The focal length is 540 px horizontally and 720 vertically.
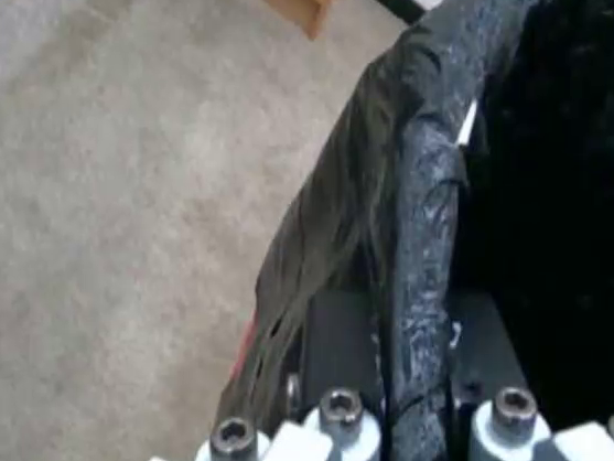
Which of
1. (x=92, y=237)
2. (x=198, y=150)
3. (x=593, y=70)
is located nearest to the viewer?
(x=593, y=70)

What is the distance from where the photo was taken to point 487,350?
99mm

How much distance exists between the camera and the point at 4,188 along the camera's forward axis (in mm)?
574

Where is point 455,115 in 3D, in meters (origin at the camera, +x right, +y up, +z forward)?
(0.030, 0.017, 0.109)

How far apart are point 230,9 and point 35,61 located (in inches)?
14.44

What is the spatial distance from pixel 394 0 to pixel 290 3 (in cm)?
36.8

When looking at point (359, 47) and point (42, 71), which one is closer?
point (42, 71)

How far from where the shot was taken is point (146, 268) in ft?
1.98

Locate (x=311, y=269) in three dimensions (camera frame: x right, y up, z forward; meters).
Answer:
(0.001, -0.008, 0.140)

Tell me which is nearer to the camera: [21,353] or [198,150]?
[21,353]

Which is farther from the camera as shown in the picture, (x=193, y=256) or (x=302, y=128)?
(x=302, y=128)

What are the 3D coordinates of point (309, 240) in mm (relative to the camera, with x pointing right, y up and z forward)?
(1, -2, 145)

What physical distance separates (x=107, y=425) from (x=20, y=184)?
22.3cm

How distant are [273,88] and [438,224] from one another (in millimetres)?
826

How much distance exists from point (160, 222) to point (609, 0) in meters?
0.56

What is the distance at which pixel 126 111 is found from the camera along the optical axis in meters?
0.71

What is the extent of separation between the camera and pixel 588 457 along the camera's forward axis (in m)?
0.07

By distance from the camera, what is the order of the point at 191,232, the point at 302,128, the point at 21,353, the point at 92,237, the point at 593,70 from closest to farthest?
1. the point at 593,70
2. the point at 21,353
3. the point at 92,237
4. the point at 191,232
5. the point at 302,128

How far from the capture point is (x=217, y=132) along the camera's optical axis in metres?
0.78

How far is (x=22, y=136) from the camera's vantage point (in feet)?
2.03

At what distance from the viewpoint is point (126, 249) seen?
602 millimetres

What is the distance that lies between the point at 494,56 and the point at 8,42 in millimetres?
699

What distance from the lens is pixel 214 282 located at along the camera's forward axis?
2.086 ft
